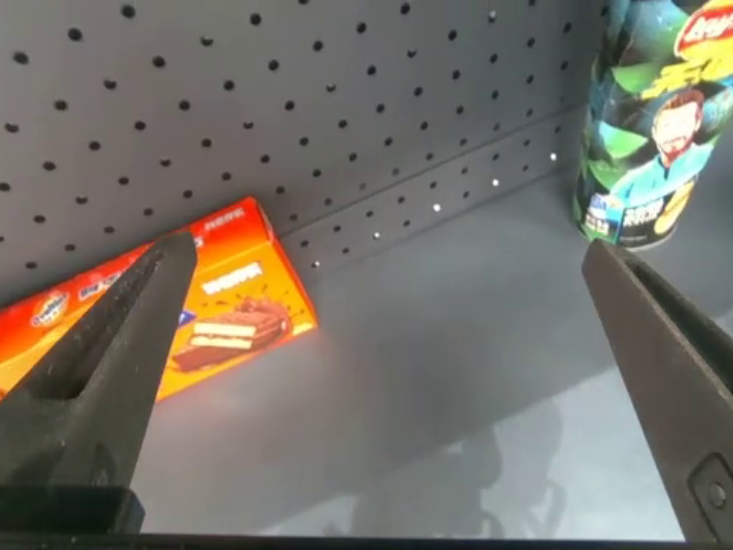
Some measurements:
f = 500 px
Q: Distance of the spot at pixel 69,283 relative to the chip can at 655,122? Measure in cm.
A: 34.4
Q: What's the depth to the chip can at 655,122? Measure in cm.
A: 27.4
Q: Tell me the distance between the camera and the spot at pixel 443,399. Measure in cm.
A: 30.9
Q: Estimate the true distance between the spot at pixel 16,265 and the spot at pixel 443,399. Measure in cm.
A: 26.8
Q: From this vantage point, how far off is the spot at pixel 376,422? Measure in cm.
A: 30.8
